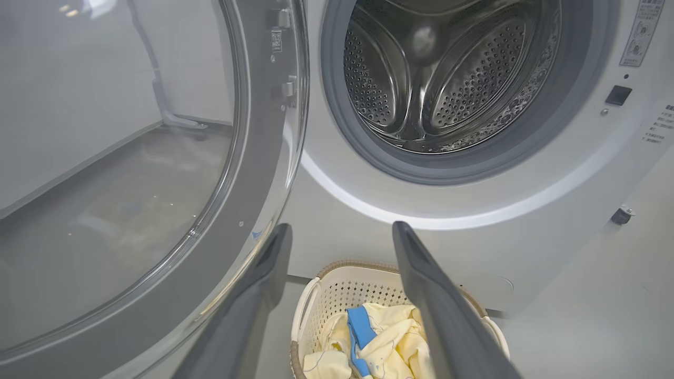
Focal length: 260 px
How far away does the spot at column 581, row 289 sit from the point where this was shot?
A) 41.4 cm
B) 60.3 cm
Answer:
B) 60.3 cm
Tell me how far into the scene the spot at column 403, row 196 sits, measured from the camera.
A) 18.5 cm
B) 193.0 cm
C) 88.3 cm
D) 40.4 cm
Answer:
D) 40.4 cm
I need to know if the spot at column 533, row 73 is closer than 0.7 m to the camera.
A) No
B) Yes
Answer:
B) Yes
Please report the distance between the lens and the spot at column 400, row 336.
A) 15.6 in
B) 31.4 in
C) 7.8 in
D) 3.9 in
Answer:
A) 15.6 in
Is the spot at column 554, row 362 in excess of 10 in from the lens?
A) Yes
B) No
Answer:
A) Yes
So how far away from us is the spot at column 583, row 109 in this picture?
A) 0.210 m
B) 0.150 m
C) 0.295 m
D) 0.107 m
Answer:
C) 0.295 m
